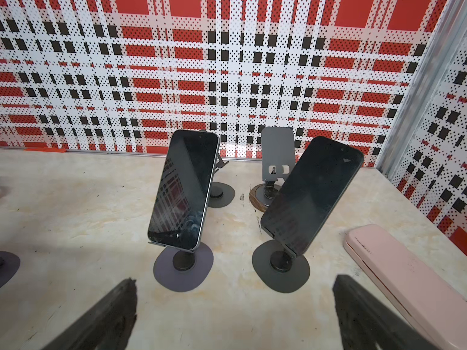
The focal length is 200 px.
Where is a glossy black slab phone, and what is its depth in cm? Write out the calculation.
Position in the image: (297, 213)
Edge pixels: (279, 241), (342, 143)
Size in pixels = sqrt((342 - 279)^2 + (241 - 143)^2) = 117 px
True size: about 14.6 cm
Depth = focal length * true size / size in pixels = 200 * 14.6 / 117 = 25.0 cm
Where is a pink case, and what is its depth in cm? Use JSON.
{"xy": [435, 308], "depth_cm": 23.9}
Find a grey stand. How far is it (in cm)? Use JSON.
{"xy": [285, 272], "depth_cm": 29.9}
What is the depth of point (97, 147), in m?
0.626
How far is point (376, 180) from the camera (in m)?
0.516
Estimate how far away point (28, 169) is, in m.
0.483
